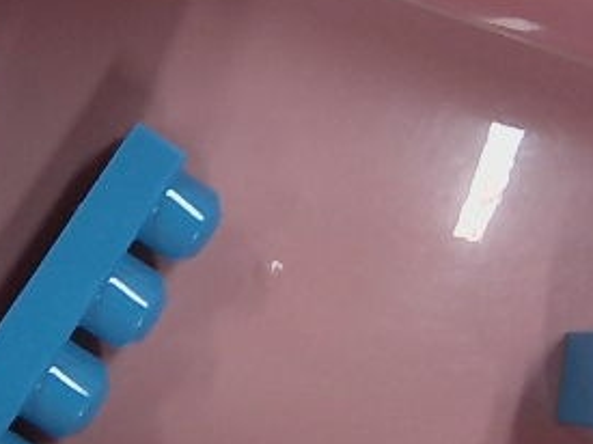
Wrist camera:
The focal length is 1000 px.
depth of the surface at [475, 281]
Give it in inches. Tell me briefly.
The range from the camera to the surface at [475, 281] is 13.3 inches.

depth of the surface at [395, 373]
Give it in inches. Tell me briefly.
The range from the camera to the surface at [395, 373] is 13.0 inches.

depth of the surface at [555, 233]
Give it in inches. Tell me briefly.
The range from the camera to the surface at [555, 233] is 13.6 inches.

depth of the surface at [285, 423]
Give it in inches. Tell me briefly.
The range from the camera to the surface at [285, 423] is 12.7 inches.

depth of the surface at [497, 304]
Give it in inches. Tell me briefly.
The range from the camera to the surface at [497, 304] is 13.3 inches.

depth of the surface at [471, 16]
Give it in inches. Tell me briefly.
The range from the camera to the surface at [471, 16] is 13.5 inches.

